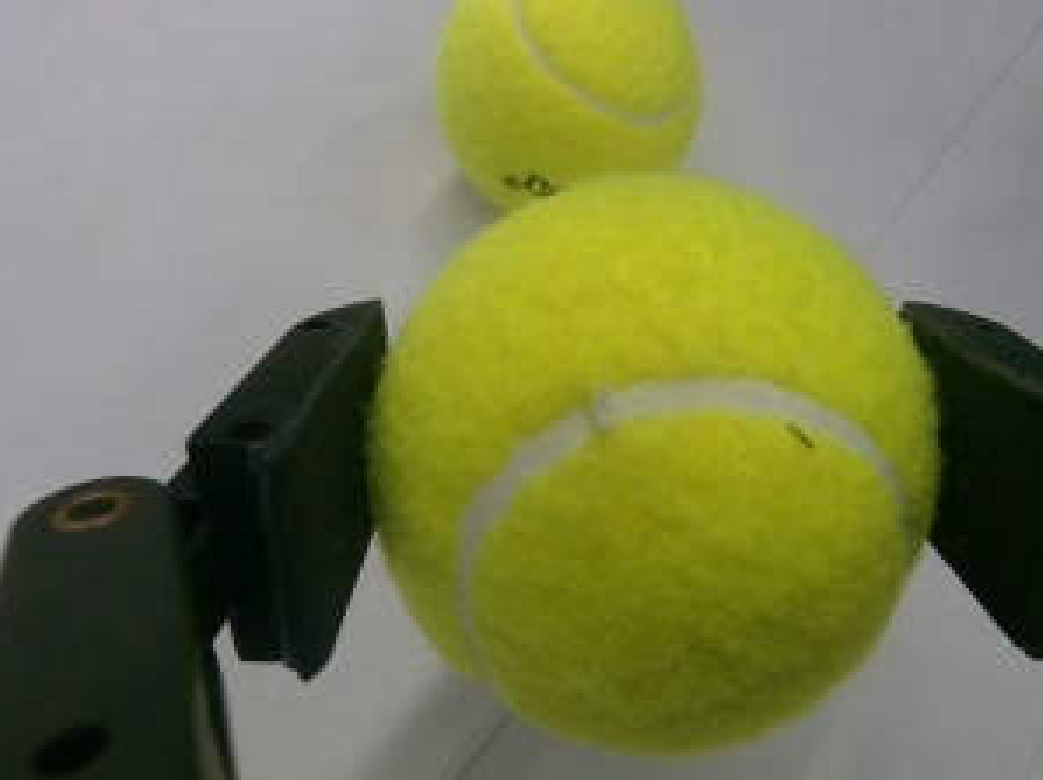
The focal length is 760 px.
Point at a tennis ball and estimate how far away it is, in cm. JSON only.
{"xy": [656, 410], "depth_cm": 7.3}
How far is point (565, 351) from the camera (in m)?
0.076
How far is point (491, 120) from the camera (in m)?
0.170
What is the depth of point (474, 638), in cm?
8.5
